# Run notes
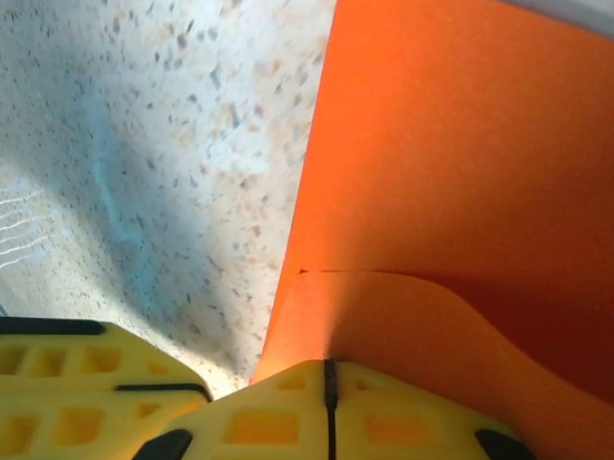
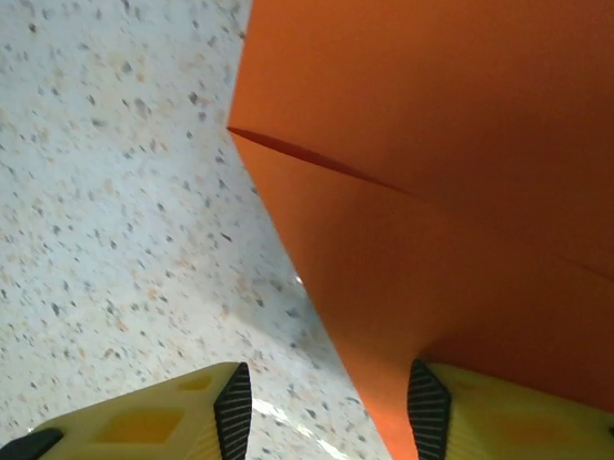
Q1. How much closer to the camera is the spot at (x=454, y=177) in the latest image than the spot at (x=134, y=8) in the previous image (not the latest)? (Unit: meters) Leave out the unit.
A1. 0.021

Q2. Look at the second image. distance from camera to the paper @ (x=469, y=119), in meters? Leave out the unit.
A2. 0.074

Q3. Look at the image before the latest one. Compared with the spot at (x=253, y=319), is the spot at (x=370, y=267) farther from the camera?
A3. No

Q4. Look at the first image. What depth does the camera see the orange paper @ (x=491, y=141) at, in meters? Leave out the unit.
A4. 0.052

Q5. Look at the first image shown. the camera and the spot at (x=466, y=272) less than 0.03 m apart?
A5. No

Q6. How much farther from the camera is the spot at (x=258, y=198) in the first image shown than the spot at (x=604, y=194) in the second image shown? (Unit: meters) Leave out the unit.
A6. 0.024

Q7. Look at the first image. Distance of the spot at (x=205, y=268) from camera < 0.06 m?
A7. No

